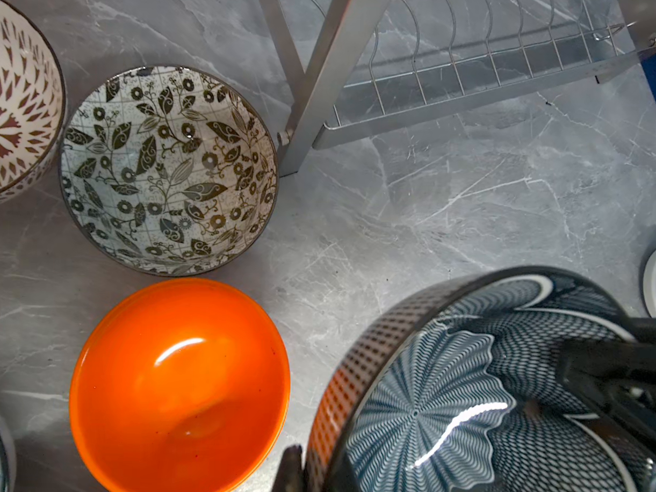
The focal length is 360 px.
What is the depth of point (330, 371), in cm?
27.4
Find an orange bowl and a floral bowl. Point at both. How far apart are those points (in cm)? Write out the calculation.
Orange bowl: at (180, 382), depth ≈ 22.9 cm
Floral bowl: at (166, 152), depth ≈ 24.7 cm
Difference across the image ≈ 14.3 cm
Depth difference = 24.7 − 22.9 = 1.8 cm
Straight-line distance = √(difference across the image² + depth difference²) = √(14.3² + 1.8²) = 14.4 cm
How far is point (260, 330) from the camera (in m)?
0.213
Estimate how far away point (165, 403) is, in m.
0.225
